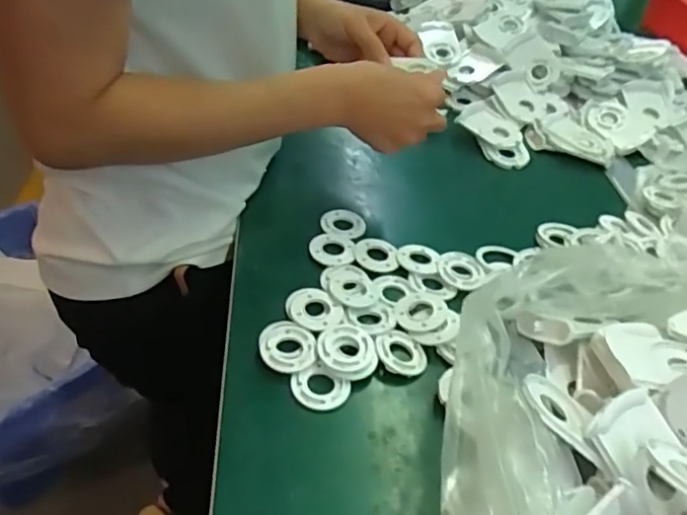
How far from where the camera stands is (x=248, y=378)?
44.6 cm

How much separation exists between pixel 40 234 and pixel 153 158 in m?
0.182

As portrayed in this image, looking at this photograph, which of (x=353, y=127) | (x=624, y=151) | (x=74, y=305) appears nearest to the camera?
(x=353, y=127)

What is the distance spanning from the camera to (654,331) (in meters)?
0.476

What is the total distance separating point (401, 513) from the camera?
39.1 centimetres

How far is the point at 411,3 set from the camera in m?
0.987

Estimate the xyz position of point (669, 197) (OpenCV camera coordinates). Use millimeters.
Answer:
(373, -68, 680)

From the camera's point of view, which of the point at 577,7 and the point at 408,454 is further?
the point at 577,7

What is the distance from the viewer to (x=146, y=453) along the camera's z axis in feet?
3.660

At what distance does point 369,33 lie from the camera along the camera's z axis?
23.61 inches

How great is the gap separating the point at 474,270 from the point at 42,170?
0.410 m

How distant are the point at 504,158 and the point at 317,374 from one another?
41.8 centimetres

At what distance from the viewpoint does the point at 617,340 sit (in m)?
0.459

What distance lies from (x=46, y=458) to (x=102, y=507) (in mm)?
142

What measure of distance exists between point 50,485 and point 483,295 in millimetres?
1016

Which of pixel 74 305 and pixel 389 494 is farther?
pixel 74 305

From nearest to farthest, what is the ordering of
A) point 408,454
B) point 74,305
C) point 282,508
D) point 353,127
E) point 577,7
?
1. point 282,508
2. point 408,454
3. point 353,127
4. point 74,305
5. point 577,7

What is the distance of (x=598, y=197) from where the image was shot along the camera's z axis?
76.3 cm

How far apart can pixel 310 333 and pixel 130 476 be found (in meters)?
0.815

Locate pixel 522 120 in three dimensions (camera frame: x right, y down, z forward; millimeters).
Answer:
(241, -184, 795)

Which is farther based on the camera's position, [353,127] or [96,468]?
[96,468]

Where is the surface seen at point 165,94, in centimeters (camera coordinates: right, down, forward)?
(-13.1, -12.0, 43.0)

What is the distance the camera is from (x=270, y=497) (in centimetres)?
38.5
